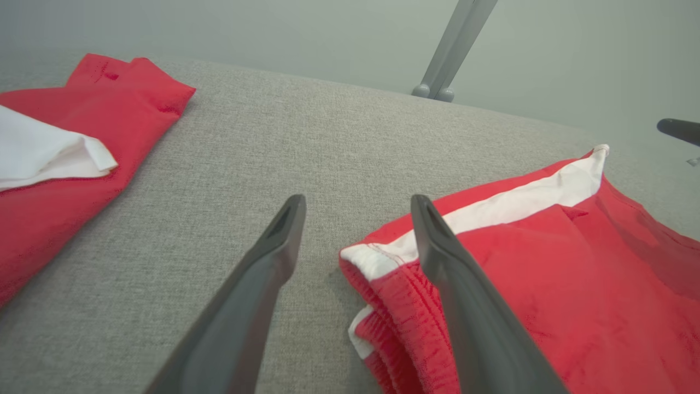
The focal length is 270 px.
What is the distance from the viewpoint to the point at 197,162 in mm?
178

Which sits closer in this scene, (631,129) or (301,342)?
(301,342)

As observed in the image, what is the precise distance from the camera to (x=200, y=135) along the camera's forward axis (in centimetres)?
19.4

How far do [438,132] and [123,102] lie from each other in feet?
0.863

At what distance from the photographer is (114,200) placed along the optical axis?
0.148 meters

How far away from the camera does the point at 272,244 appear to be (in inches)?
3.05

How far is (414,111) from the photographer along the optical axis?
29.9 cm

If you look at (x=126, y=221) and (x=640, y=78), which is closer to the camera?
(x=126, y=221)

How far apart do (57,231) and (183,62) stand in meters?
0.204

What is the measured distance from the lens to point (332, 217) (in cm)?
17.4

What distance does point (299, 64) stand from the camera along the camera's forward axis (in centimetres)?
55.6

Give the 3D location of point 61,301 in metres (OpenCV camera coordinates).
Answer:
(-0.133, 0.052, 0.114)

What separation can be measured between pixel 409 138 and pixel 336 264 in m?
0.148

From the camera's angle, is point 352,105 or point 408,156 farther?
point 352,105

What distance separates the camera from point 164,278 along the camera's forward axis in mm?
130

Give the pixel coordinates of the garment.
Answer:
(547, 262)

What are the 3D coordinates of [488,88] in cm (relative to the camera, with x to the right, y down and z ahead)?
(33.8, -24.1, 64.3)

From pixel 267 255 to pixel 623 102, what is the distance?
1012mm
